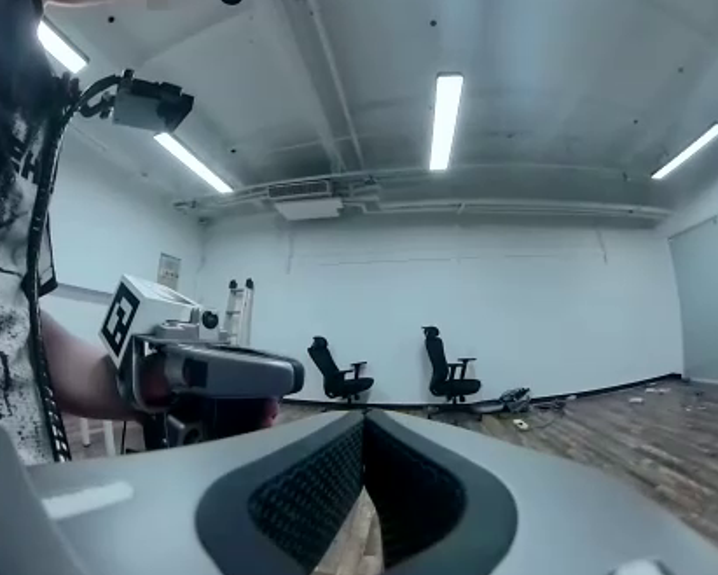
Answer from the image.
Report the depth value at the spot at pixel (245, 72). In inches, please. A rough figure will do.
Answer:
83 inches or so.
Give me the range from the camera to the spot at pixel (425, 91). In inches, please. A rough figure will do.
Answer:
The depth is 101 inches.
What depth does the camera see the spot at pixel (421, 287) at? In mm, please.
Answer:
About 3870 millimeters from the camera.
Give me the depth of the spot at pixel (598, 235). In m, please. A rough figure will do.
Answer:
I'd say 3.46 meters.
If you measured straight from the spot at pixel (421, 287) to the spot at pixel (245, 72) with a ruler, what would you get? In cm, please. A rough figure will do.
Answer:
That's roughly 348 centimeters.
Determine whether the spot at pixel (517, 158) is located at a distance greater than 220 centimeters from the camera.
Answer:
yes
